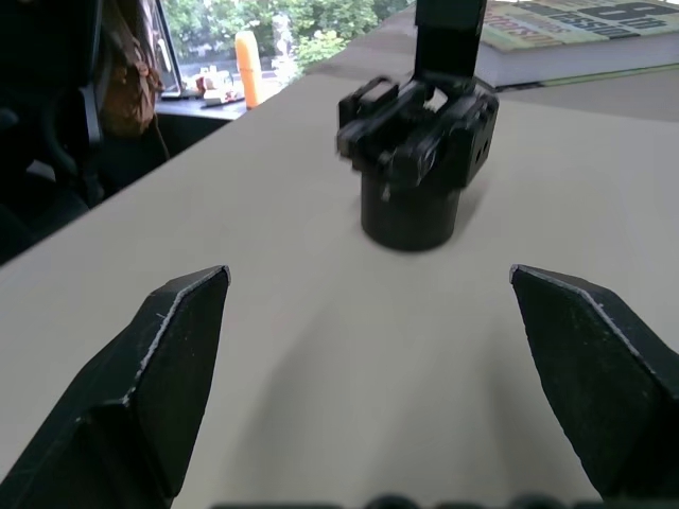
In this picture, how far from the camera is the surface at <306, 403> (centimetres)? Format: JSON
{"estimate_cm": 13.5}
What distance is there between the surface at <336, 400> and the surface at <306, 403> (centimetres)? Format: JSON
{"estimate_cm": 1.0}
From this vantage point, how far off is the surface at <100, 365> (centimetres)? Format: JSON
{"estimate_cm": 6.2}
Please determine whether the surface at <141, 316> is closer to the camera than the surface at <394, 93>. Format: JSON
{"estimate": true}
What's the z-distance of the surface at <476, 32> from the camera (centimetres)? Format: JSON
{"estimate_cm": 18.9}
What depth would a depth sensor at the camera report for the surface at <529, 81> (centimetres)? Format: JSON
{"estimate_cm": 35.0}
